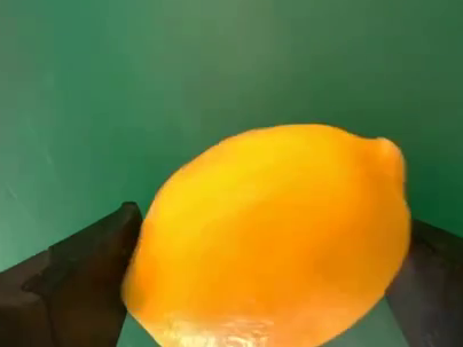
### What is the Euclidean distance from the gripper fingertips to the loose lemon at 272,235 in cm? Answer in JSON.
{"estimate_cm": 3.8}

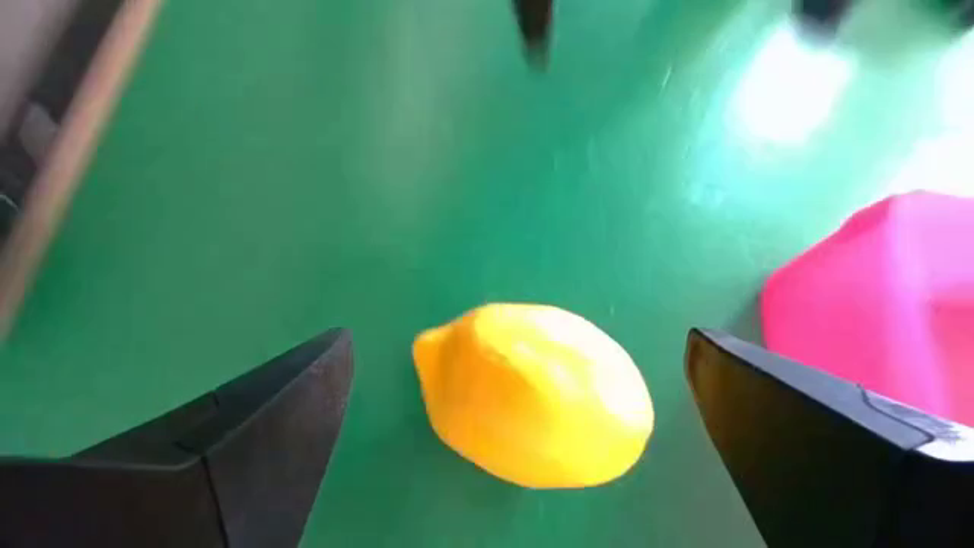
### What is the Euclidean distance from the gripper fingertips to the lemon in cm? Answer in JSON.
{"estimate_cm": 1.2}

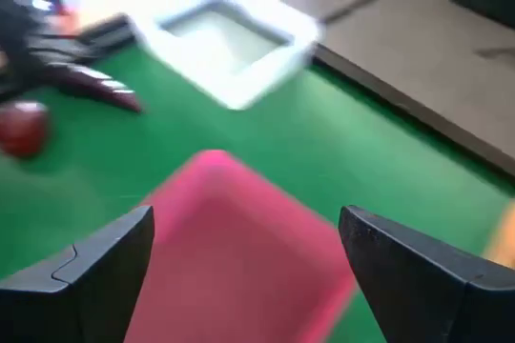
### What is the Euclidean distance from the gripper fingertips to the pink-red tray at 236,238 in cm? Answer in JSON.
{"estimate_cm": 24.2}

